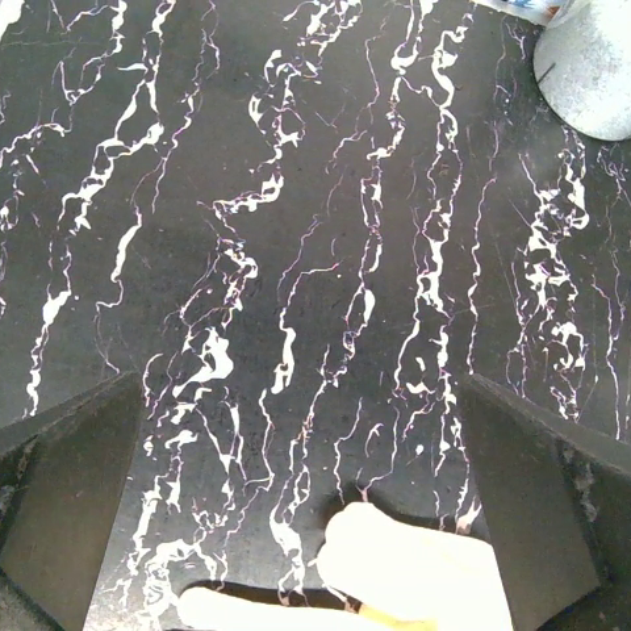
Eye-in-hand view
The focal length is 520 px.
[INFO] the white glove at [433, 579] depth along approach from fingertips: 1.5 centimeters.
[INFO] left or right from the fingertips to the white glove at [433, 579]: Right.
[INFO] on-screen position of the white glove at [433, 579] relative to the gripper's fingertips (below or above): Below.
